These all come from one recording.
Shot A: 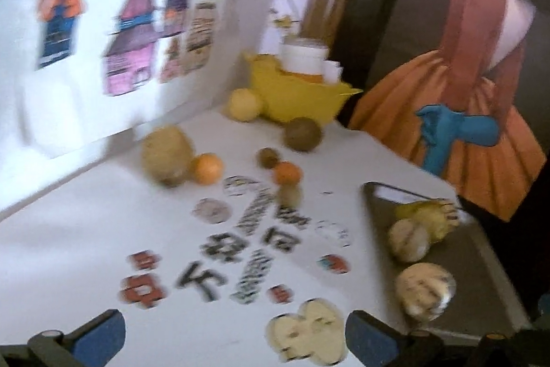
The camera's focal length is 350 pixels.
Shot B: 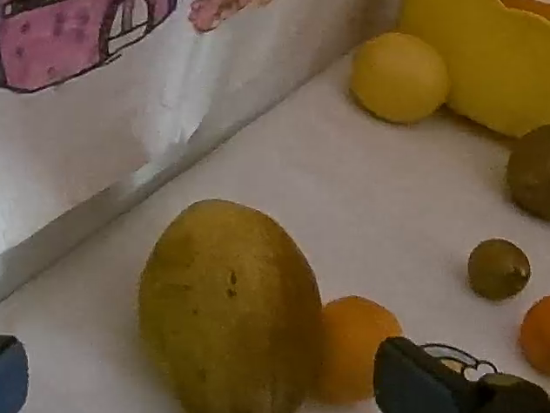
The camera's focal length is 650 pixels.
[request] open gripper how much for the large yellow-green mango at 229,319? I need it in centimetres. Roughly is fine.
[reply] 5cm, roughly.
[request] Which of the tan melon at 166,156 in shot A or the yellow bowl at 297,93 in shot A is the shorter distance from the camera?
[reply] That would be the tan melon.
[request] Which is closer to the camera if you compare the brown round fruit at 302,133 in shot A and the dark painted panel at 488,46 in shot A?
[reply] Pretty sure it's the brown round fruit.
